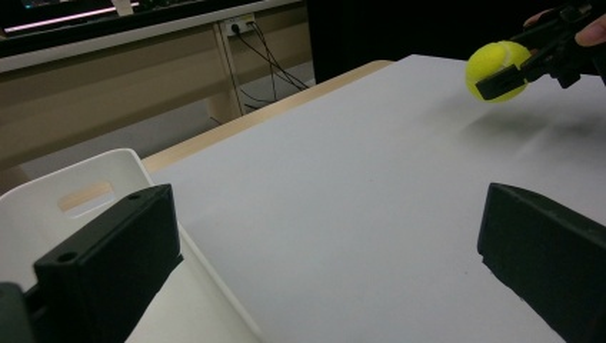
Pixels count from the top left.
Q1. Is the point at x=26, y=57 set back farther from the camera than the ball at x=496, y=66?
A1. Yes.

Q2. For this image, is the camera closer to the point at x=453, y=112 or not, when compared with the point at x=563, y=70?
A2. No.

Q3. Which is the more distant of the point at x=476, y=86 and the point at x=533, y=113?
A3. The point at x=533, y=113.

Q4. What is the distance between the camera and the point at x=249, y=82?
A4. ~191 centimetres.

